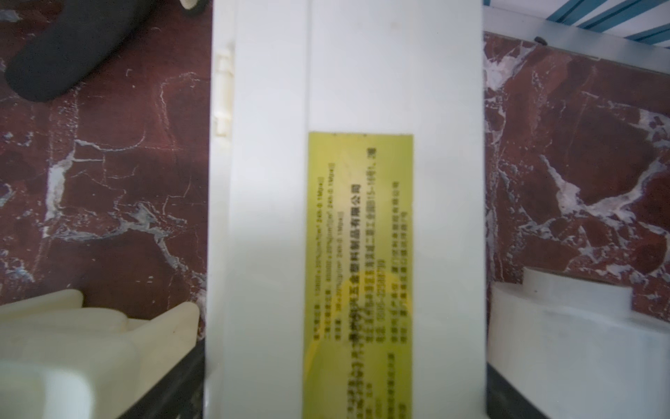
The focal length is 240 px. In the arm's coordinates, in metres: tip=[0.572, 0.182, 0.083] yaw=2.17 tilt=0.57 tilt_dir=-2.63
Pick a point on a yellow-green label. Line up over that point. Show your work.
Yellow-green label: pixel (357, 379)
Spot straight below the gripper: (331, 340)
Gap right in the image ≈ 0.005 m
Gap up in the image ≈ 0.004 m
Image right, in the arm's axes = (cos(yaw), sin(yaw)) = (cos(2.17), sin(2.17)) = (-0.564, 0.826)
Image up, in the arm's axes = (-sin(yaw), cos(yaw)) = (-0.826, -0.564)
Move = gap right * image right + gap up * image up = 0.005 * (-0.564, 0.826) + 0.004 * (-0.826, -0.564) = (-0.006, 0.002) m
Goal = tip + move = (0.572, 0.182) + (-0.006, 0.002) = (0.566, 0.184) m
Length of the move = sqrt((-0.006)^2 + 0.002^2) = 0.006 m
Lined up already (within 0.02 m)? 0.006 < 0.02, so yes
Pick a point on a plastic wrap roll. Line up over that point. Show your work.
Plastic wrap roll: pixel (580, 352)
Spot straight below the gripper: (331, 340)
Gap right in the image ≈ 0.112 m
Gap up in the image ≈ -0.008 m
Image right, in the arm's axes = (cos(yaw), sin(yaw)) = (cos(2.17), sin(2.17)) = (-0.564, 0.826)
Image up, in the arm's axes = (-sin(yaw), cos(yaw)) = (-0.826, -0.564)
Move = gap right * image right + gap up * image up = 0.112 * (-0.564, 0.826) + (-0.008) * (-0.826, -0.564) = (-0.057, 0.097) m
Goal = tip + move = (0.572, 0.182) + (-0.057, 0.097) = (0.515, 0.279) m
Length of the move = sqrt((-0.057)^2 + 0.097^2) = 0.113 m
Lined up already (within 0.02 m)? 0.113 >= 0.02, so no
